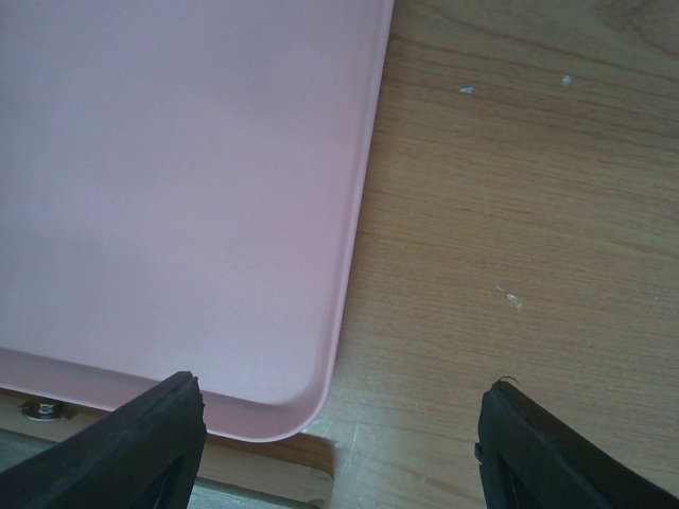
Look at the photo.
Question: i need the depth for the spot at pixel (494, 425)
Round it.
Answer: ~9cm

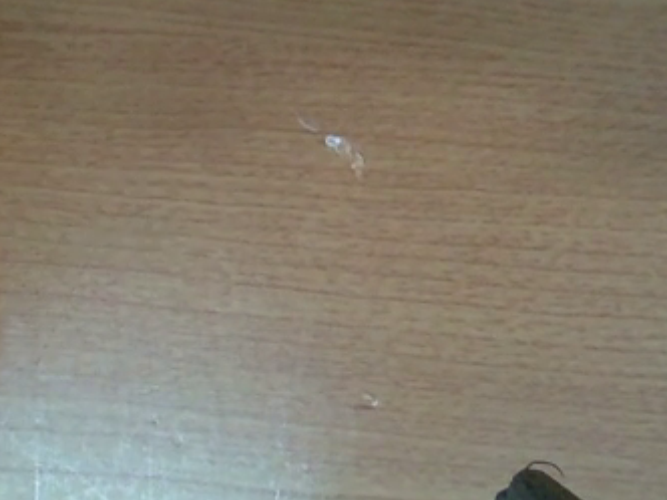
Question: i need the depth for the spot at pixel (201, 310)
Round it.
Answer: ~14cm

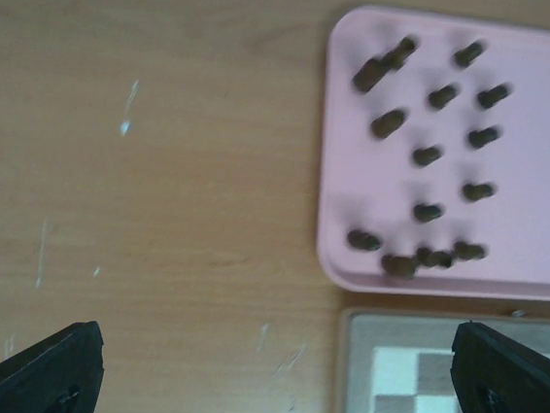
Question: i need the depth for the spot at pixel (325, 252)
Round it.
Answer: ~29cm

